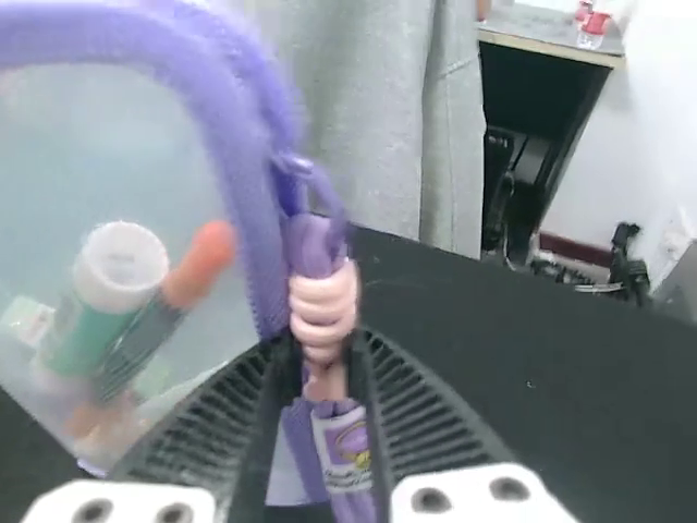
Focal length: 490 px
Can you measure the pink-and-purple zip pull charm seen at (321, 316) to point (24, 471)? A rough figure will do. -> Roughly 20 centimetres in a straight line.
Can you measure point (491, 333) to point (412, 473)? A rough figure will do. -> Roughly 26 centimetres in a straight line.
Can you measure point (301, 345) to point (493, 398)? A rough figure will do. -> Roughly 20 centimetres in a straight line.
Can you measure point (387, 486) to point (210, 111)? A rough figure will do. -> Roughly 8 centimetres in a straight line.
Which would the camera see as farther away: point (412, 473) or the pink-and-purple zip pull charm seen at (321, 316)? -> The pink-and-purple zip pull charm seen at (321, 316) is farther.
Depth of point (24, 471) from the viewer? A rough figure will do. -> Around 23 centimetres.
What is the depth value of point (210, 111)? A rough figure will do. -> 10 centimetres from the camera.
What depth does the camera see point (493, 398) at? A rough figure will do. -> Somewhere near 29 centimetres.
